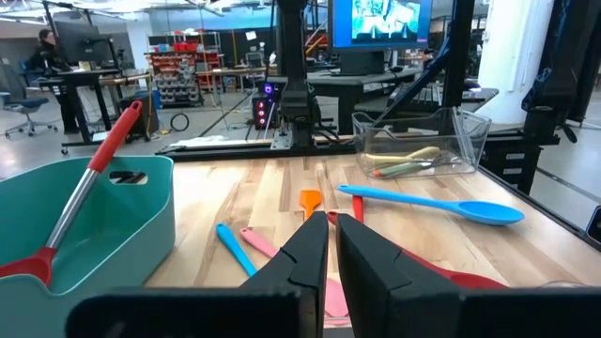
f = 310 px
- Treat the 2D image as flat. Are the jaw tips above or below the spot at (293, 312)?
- In the 2D image, the jaw tips are above the spot at (293, 312).
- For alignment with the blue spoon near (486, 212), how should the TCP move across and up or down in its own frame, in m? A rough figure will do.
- The alignment correction needed for the blue spoon near (486, 212) in gripper coordinates is 0.27 m right and 0.16 m down.
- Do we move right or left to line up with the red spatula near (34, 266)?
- That's left.
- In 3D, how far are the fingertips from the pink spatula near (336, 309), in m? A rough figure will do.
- About 0.25 m.
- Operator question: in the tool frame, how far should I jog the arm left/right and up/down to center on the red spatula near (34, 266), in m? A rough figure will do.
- The alignment correction needed for the red spatula near (34, 266) in the gripper's own frame is 0.32 m left and 0.17 m down.
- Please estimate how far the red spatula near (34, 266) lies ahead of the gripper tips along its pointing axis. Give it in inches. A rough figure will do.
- About 8 in, forward only.
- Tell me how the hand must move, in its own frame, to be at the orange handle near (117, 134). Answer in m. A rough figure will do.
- It's 0.26 m left, 0.04 m down and 0.30 m forward.
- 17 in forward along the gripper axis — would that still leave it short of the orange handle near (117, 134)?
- No
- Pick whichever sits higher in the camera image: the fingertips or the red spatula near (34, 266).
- In the camera image, the fingertips appear higher than the red spatula near (34, 266).
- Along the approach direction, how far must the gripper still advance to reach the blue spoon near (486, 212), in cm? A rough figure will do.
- 32 cm in the pointing direction.
